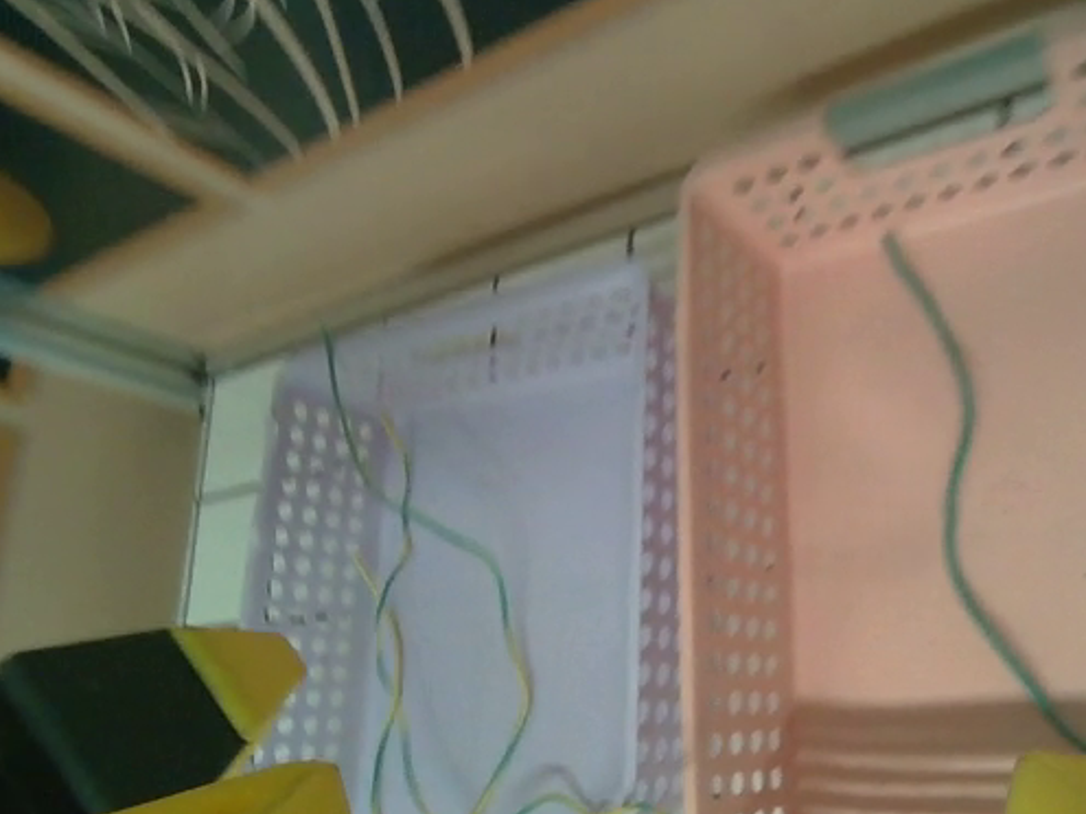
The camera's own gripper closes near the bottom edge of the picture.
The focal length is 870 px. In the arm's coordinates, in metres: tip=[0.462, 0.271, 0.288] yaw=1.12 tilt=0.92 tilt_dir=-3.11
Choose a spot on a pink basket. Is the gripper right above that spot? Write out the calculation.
Pink basket: at (745, 607)
Going straight down, the gripper lands at: (1066, 772)
Gap right in the image: about -0.104 m
Gap up in the image: about 0.065 m
Image right, in the arm's axes = (cos(yaw), sin(yaw)) = (cos(1.12), sin(1.12)) = (0.436, 0.900)
Image up, in the arm's axes = (-sin(yaw), cos(yaw)) = (-0.900, 0.436)
Move = gap right * image right + gap up * image up = -0.104 * (0.436, 0.900) + 0.065 * (-0.900, 0.436) = (-0.104, -0.065) m
Target = tip + move = (0.462, 0.271) + (-0.104, -0.065) = (0.358, 0.206) m
Distance to move = sqrt((-0.104)^2 + (-0.065)^2) = 0.123 m
Lined up (within 0.02 m)? 0.123 >= 0.02, so no
